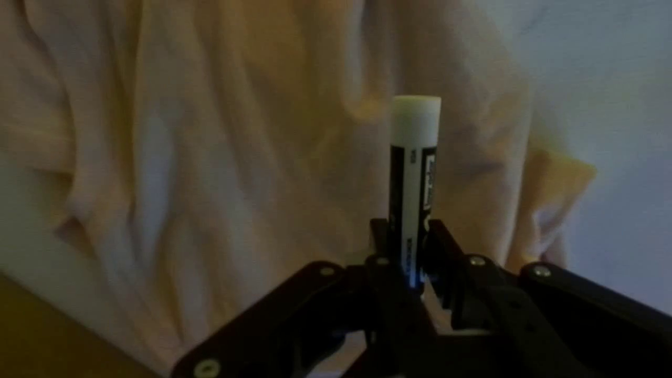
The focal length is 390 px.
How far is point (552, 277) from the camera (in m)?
0.12
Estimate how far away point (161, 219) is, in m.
0.22
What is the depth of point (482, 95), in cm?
18.2
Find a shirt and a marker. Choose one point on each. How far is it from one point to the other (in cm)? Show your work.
Shirt: pixel (294, 168), depth ≈ 20.7 cm
Marker: pixel (415, 168), depth ≈ 13.9 cm
Difference across the image ≈ 5.2 cm
Depth difference = 20.7 - 13.9 = 6.8 cm
Distance = sqrt(difference across the image^2 + depth difference^2) = sqrt(5.2^2 + 6.8^2) = 8.6 cm
